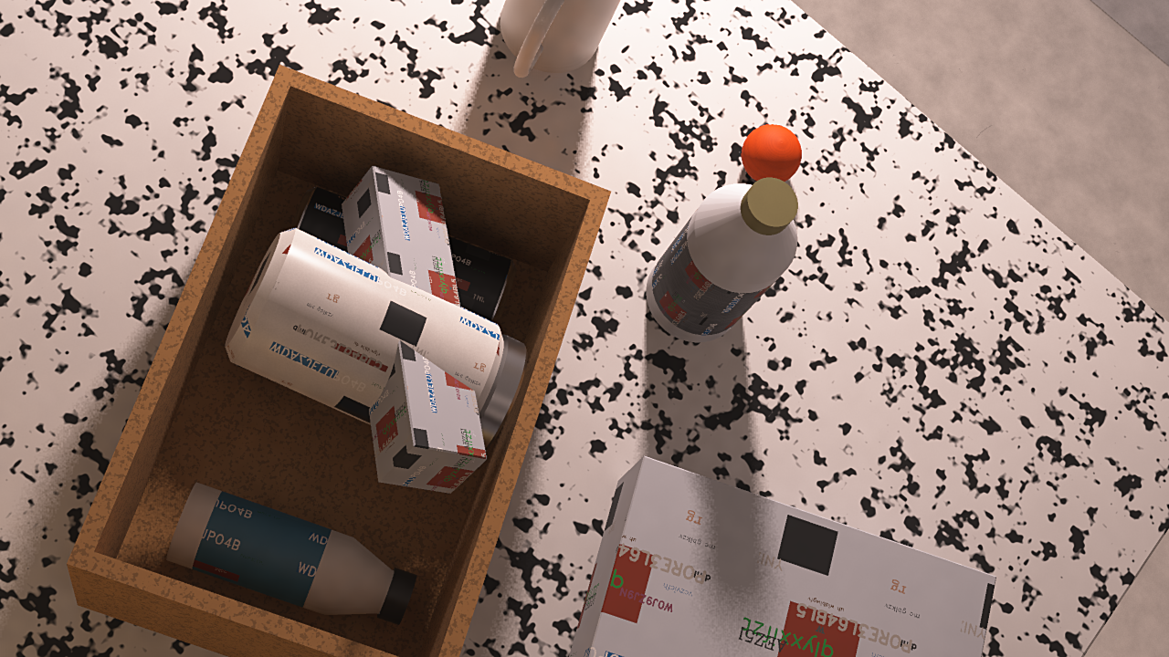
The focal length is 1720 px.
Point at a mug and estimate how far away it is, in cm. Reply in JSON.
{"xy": [559, 30], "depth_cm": 108.3}
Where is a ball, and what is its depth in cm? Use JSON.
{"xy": [771, 152], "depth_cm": 111.1}
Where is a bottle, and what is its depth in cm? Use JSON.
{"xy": [724, 259], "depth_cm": 98.9}
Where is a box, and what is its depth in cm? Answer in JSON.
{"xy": [416, 391], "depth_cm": 88.9}
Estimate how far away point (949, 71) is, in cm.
220.2
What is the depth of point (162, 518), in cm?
98.1
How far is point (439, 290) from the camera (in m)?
0.941
